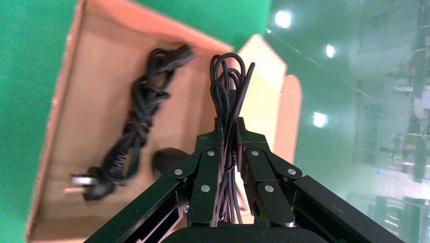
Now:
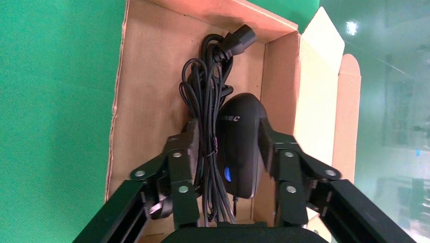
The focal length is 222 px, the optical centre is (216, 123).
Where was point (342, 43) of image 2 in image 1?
[283, 65]
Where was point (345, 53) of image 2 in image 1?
[287, 74]
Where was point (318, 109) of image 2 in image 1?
[258, 120]
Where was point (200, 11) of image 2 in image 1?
[148, 30]
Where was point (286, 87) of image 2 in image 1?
hidden
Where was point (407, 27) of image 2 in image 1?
[350, 57]
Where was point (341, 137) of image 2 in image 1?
[280, 147]
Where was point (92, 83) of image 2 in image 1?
[41, 81]
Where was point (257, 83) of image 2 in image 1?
[199, 93]
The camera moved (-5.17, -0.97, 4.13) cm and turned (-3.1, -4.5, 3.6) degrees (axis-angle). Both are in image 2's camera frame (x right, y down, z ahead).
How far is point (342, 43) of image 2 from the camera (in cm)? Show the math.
Same point in image 1: (283, 65)
Lens distortion: small
With the camera's turn undone = (283, 65) rotated by (3.1, 4.5, -3.6) degrees = (299, 45)
Parallax in x = 299 - 342 = -43 px
Pixels from centre = 299 - 216 = 83 px
Depth = (focal length * move right - pixels from centre * move ahead) / parallax = (222 * (-5.17) - 83 * 4.13) / (-43) = (-1147.74 - 342.79) / (-43) = -1490.53 / (-43) = 34.7 cm
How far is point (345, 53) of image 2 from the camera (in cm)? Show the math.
Same point in image 1: (287, 74)
Lens distortion: small
With the camera's turn undone = (287, 74) rotated by (3.1, 4.5, -3.6) degrees = (304, 54)
Parallax in x = 304 - 345 = -41 px
Pixels from centre = 304 - 216 = 88 px
Depth = (focal length * move right - pixels from centre * move ahead) / parallax = (222 * (-5.17) - 88 * 4.13) / (-41) = (-1147.74 - 363.44) / (-41) = -1511.18 / (-41) = 36.9 cm
